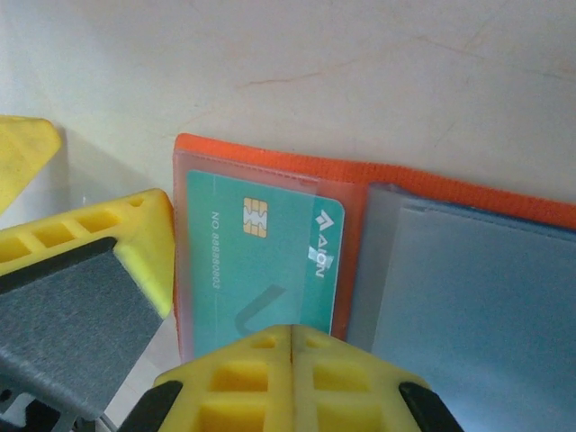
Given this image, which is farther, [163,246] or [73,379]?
[163,246]

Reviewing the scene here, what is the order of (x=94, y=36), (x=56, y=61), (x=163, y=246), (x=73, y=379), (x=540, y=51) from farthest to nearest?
(x=56, y=61)
(x=94, y=36)
(x=163, y=246)
(x=73, y=379)
(x=540, y=51)

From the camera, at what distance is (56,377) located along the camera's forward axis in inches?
3.43

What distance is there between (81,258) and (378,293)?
0.076m

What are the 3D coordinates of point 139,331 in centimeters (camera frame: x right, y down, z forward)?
(-4.4, 3.5, 10.5)

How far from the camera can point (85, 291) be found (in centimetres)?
8.5

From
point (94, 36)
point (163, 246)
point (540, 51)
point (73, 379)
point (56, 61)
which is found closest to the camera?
point (540, 51)

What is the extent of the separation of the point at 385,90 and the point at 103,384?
0.111 m

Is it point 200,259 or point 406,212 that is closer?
point 406,212

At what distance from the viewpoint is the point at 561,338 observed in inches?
2.94

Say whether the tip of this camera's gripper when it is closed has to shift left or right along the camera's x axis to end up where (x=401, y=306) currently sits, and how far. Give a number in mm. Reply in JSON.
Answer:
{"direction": "right", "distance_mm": 29}

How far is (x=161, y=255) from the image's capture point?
0.361 feet

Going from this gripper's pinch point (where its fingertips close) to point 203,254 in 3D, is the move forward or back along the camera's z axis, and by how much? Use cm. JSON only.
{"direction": "forward", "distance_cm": 3.2}

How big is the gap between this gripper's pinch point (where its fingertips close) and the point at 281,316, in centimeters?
2.2

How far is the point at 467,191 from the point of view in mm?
80

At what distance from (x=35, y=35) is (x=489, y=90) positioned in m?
0.202

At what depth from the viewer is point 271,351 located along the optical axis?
0.075m

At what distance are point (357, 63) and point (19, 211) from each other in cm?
26.0

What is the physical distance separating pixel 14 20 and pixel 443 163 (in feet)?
0.716

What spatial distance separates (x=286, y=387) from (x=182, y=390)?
0.018 metres

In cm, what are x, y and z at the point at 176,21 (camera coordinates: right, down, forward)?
(-3.7, -6.5, 11.7)

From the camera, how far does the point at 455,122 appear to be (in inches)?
3.09

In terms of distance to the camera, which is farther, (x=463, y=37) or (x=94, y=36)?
(x=94, y=36)

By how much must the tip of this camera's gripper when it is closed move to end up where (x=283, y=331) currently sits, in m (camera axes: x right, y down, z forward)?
(-0.002, -0.006, -0.008)

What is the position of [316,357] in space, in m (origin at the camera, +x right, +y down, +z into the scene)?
(0.006, 0.029, 0.073)

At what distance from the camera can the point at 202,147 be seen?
0.394 ft

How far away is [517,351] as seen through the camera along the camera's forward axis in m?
0.080
